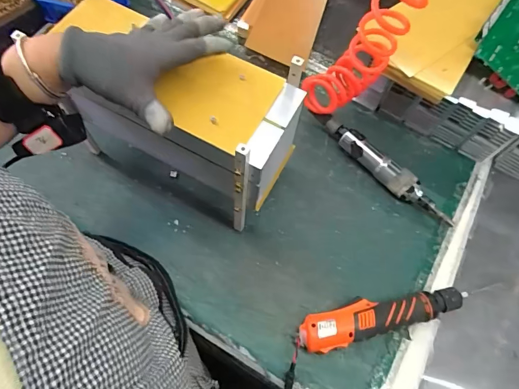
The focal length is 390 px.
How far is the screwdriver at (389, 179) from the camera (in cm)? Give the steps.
Edges: (326, 122), (454, 224)
Physical span across the line of sight ≈ 26.4 cm
Span in the image = √((454 − 326)² + (224 − 122)²) = 164 px
Distance = focal length × physical span ÷ span in the image = 390 × 26.4 ÷ 164 = 62.8 cm
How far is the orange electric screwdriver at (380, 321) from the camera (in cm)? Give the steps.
Edges: (298, 339), (457, 289)
Physical span across the line of sight ≈ 23.3 cm
Span in the image = √((457 − 298)² + (339 − 289)²) = 167 px
Distance = focal length × physical span ÷ span in the image = 390 × 23.3 ÷ 167 = 54.4 cm
